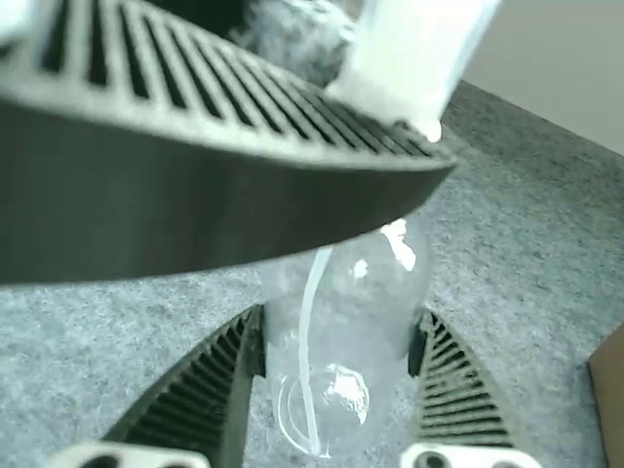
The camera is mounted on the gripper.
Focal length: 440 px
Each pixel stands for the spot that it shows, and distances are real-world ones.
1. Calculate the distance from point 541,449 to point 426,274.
The Euclidean distance from point 541,449 to point 426,274 measures 0.148 metres.
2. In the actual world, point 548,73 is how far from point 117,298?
From point 548,73 to point 117,298 it is 0.405 metres.
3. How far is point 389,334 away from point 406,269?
The 3D distance between point 389,334 and point 406,269 comes to 0.021 metres.
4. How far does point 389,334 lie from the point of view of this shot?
Relative to the camera, point 389,334 sits at a depth of 0.113 metres.
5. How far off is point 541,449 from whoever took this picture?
From the viewpoint of this photo, point 541,449 is 0.200 metres away.
